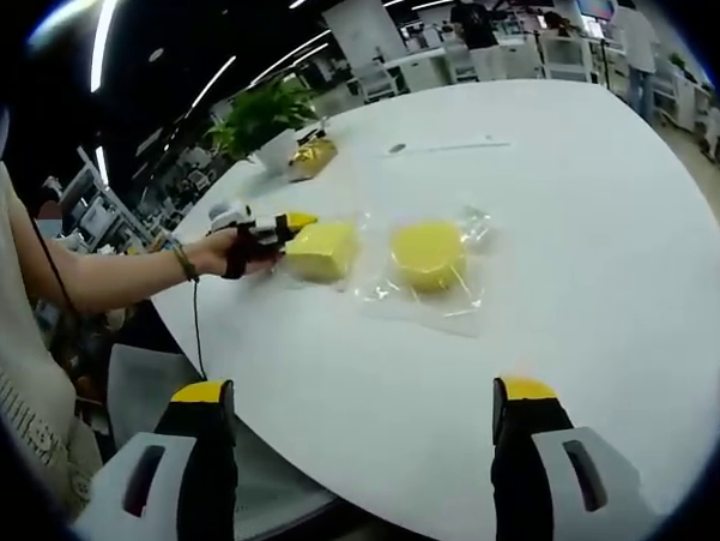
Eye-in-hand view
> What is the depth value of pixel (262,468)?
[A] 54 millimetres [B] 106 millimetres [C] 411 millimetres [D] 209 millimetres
D
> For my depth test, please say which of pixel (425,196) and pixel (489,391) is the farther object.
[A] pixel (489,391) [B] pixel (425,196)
B
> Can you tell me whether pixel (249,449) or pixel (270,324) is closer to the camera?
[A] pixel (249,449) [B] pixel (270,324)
A
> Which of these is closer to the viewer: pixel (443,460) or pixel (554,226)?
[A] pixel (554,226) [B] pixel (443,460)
B
